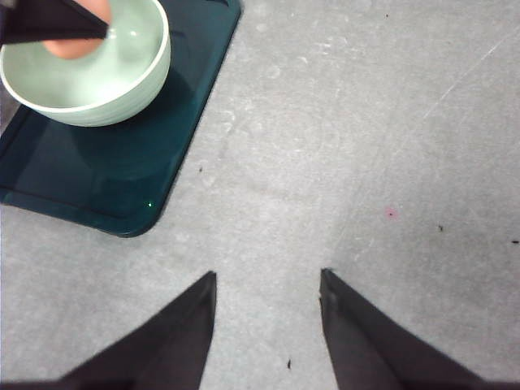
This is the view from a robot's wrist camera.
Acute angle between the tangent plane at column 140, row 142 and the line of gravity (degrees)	89
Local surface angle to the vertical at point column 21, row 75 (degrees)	24
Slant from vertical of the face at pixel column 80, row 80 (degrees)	58
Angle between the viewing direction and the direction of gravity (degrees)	22
